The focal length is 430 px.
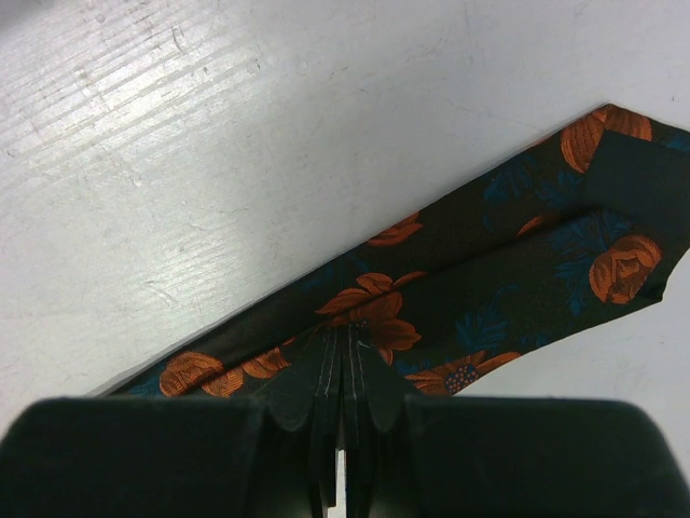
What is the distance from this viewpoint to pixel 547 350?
171 millimetres

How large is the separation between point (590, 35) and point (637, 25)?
14 mm

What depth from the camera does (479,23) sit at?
11.1cm

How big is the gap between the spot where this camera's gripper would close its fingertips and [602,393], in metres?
0.131

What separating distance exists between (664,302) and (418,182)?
11.8 cm

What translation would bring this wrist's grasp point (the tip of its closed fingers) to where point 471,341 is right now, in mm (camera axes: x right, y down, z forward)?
(49, 11, 3)

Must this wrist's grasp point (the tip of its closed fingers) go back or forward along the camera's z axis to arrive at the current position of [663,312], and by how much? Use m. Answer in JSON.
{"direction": "forward", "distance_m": 0.020}

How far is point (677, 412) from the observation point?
7.97 inches

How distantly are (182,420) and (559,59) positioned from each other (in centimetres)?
13.2

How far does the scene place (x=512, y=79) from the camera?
11.9cm

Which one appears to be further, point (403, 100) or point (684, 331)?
point (684, 331)

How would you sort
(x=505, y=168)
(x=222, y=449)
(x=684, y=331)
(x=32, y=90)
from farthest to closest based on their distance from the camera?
(x=684, y=331)
(x=505, y=168)
(x=32, y=90)
(x=222, y=449)

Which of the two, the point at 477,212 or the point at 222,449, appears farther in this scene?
the point at 477,212

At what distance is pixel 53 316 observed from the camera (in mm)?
136

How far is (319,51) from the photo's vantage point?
4.32 inches

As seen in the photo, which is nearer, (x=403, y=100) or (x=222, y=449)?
(x=222, y=449)

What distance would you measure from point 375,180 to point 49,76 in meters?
0.089

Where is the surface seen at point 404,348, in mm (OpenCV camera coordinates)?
(22, 32, 151)

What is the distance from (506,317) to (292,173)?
0.090 m

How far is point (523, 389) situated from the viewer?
0.180 metres

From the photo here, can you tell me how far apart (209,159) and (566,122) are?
0.106m

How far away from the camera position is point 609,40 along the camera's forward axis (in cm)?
11.7

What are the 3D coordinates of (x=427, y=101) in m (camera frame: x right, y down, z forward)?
(0.024, -0.044, 0.119)

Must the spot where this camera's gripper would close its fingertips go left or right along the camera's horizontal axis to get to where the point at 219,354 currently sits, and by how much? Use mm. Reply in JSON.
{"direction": "left", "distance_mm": 40}

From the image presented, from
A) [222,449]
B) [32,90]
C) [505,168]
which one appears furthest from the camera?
[505,168]

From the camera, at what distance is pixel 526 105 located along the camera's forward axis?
0.403 feet

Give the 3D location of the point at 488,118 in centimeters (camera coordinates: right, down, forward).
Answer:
(4.3, -4.1, 12.3)
